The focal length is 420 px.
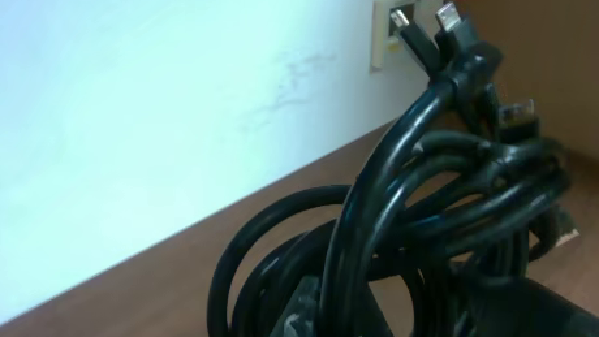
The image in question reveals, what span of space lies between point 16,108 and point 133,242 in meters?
0.223

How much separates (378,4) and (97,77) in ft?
1.559

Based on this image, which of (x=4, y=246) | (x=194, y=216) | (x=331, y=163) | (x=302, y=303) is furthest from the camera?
(x=331, y=163)

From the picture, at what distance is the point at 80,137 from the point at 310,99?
34.6cm

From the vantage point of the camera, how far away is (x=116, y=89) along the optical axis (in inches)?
18.97

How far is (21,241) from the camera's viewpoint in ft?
1.583

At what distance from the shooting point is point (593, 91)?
70.8 cm

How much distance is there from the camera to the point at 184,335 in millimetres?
479

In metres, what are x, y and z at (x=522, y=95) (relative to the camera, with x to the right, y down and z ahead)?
(0.455, -0.148, 0.812)

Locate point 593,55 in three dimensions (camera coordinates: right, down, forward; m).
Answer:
(0.519, -0.200, 0.687)

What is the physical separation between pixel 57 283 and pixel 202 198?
0.196 metres

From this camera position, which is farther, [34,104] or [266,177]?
[266,177]

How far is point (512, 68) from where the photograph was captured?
2.652 feet

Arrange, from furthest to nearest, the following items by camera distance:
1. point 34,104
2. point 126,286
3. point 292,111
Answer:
1. point 292,111
2. point 126,286
3. point 34,104

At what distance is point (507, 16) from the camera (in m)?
0.779

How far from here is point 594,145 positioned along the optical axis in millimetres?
739

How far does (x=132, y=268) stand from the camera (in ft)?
1.861

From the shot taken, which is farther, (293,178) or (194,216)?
(293,178)

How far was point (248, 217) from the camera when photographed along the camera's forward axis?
0.642 m

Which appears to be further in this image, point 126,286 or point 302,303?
point 126,286

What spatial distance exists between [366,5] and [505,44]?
31.8 centimetres

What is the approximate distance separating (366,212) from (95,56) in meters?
0.447

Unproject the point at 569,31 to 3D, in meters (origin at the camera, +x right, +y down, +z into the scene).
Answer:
(0.486, -0.246, 0.703)
